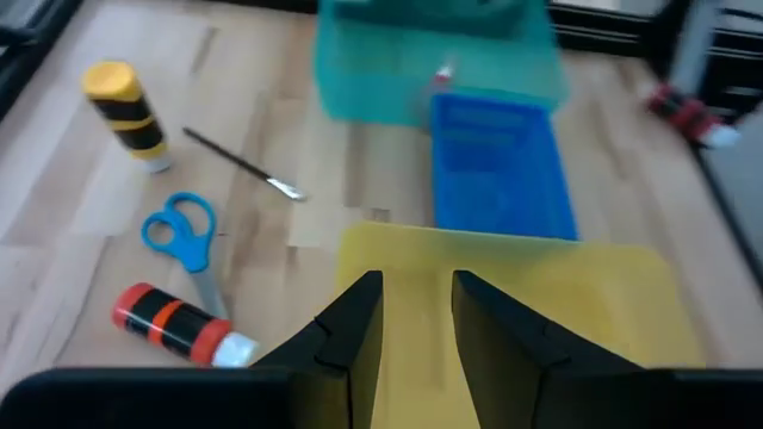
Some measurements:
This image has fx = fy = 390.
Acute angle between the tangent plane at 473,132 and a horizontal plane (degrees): 80
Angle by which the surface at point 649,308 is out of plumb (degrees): 5
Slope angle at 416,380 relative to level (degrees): 0
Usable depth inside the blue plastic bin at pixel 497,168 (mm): 57
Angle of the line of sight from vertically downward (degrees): 31
